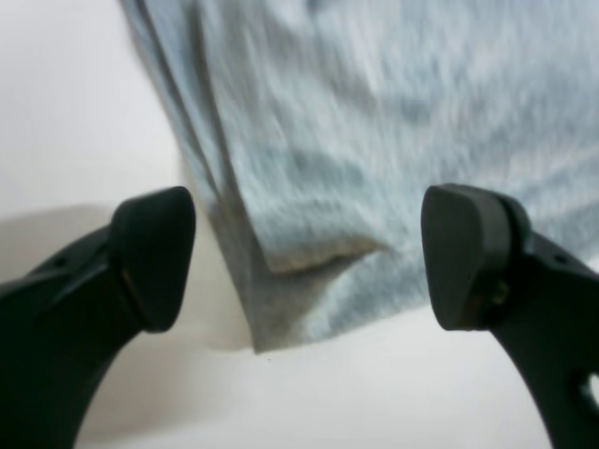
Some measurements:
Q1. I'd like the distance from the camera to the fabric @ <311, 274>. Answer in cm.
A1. 16.2

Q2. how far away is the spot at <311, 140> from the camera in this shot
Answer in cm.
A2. 14.9

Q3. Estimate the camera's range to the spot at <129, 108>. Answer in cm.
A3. 14.8

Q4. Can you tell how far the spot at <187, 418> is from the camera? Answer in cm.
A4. 16.5

